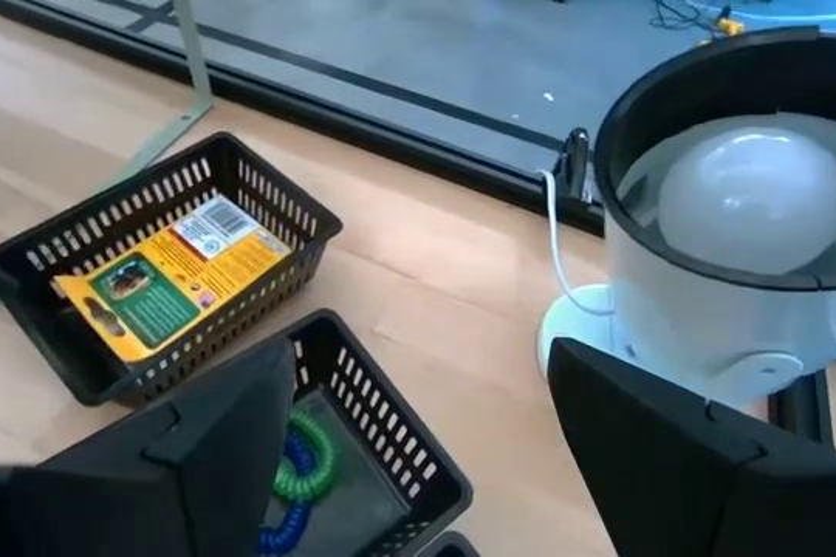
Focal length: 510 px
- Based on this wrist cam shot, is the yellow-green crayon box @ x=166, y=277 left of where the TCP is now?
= Yes
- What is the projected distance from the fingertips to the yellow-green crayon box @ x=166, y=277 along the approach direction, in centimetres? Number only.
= 17.7
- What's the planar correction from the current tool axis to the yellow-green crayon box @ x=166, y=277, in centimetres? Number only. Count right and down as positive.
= (-13.6, 4.8)
